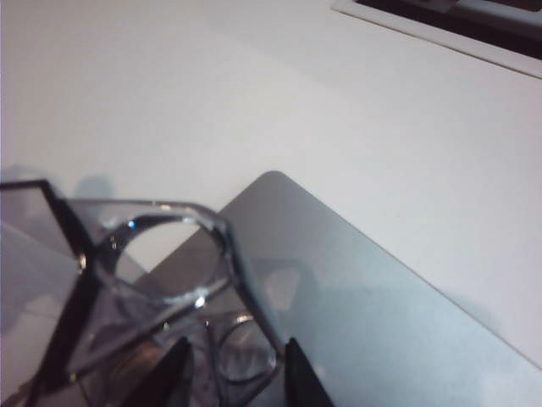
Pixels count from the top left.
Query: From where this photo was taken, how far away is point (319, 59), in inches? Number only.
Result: 11
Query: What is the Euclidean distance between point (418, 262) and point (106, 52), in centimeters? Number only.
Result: 35
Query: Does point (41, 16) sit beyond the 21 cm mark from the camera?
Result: Yes.
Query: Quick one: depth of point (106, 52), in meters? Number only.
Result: 0.38
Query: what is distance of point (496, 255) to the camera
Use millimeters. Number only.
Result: 180
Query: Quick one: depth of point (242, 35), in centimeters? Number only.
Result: 33
